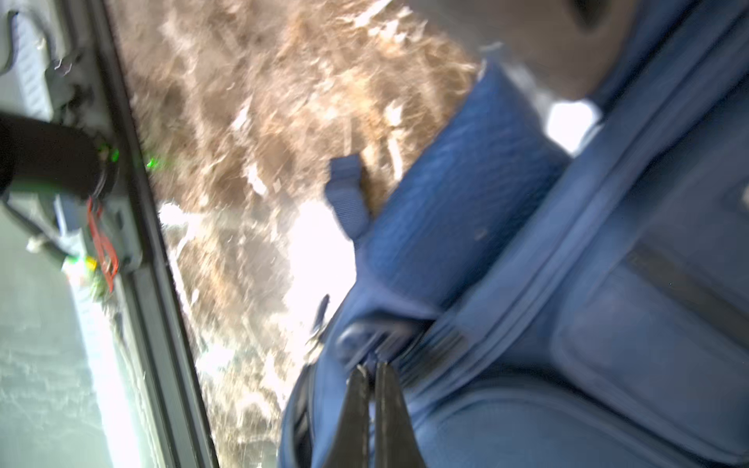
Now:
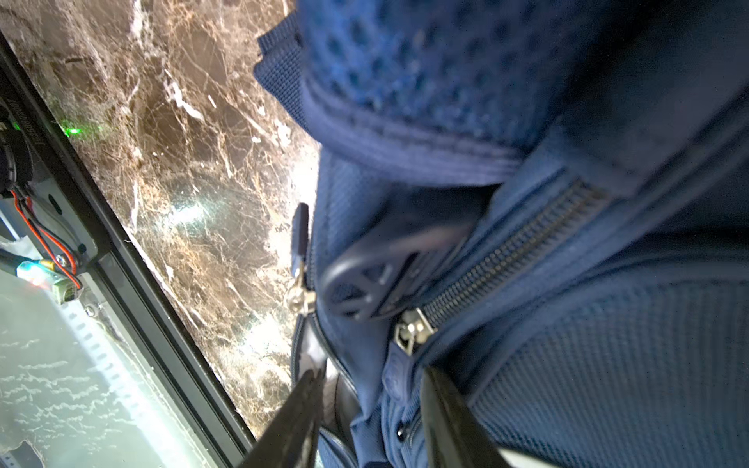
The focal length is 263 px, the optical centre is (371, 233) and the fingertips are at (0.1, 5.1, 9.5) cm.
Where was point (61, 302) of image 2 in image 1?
[92, 301]
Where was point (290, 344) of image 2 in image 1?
[282, 384]
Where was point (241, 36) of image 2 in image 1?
[311, 156]
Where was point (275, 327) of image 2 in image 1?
[272, 367]
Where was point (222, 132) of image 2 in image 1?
[276, 209]
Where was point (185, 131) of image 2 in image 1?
[247, 200]
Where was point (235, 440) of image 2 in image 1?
[200, 465]
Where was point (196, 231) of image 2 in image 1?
[230, 272]
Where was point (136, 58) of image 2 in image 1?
[228, 142]
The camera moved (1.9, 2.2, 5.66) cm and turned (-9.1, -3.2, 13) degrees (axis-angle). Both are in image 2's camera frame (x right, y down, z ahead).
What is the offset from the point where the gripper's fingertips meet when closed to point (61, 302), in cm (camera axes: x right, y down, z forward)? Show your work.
Same point in image 1: (92, 301)
Lens distortion: small
Corrected for the turn = (92, 301) rotated by (9.1, 3.2, -13) degrees = (148, 309)
Parallax in x = 148 - 61 = 87 px
Pixels from centre = 148 - 371 = -223 px
Depth = (focal length * move right - pixels from centre * move ahead) / parallax = (263 * 1.9 - (-223) * 5.66) / 87 = (499.7 - (-1262.18)) / 87 = 1761.88 / 87 = 20.3 cm
Right of the camera ~ -24.0 cm
Down from the camera ~ 4.9 cm
Offset = (right, down, depth) - fingertips = (-24.0, 4.9, 20.3) - (0.1, 5.1, 9.5) = (-24.1, -0.2, 10.8) cm
Between the fingers? no
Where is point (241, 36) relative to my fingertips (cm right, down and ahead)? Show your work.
Same point in image 1: (311, 156)
Lens distortion: small
Corrected for the turn = (311, 156) rotated by (9.1, 3.2, -13) degrees = (302, 125)
Parallax in y = 125 - 36 = 89 px
Pixels from centre = 125 - 233 = -108 px
Depth = (focal length * move down - pixels from centre * move ahead) / parallax = (263 * 2.2 - (-108) * 5.66) / 89 = (578.6 - (-611.28)) / 89 = 1189.88 / 89 = 13.4 cm
Right of the camera ~ -6.7 cm
Down from the camera ~ -9.4 cm
Offset = (right, down, depth) - fingertips = (-6.7, -9.4, 13.4) - (0.1, 5.1, 9.5) = (-6.8, -14.5, 3.9) cm
Between the fingers? no
